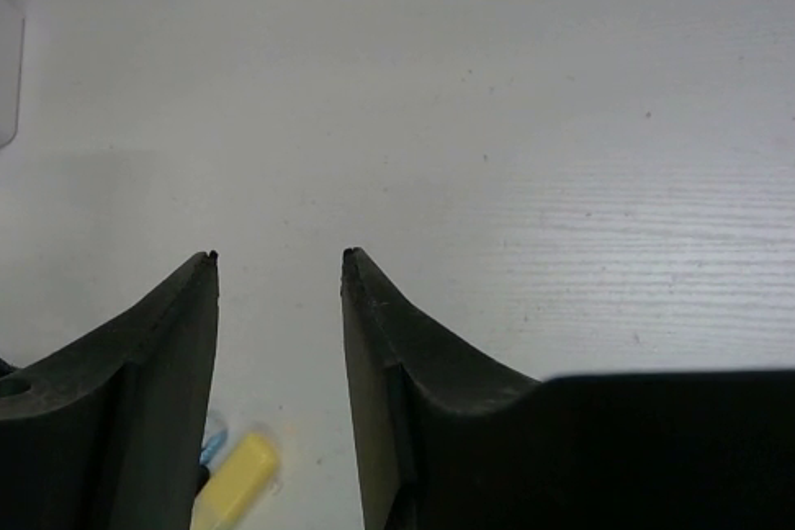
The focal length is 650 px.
What is the lateral distance, with direction, from the gripper tips to the yellow highlighter?
[A] 27 millimeters right
[B] 27 millimeters left
B

Tell me whether the jaws would still fall short of the yellow highlighter once pushed 30 millimeters along their axis.
[A] Yes
[B] No
B

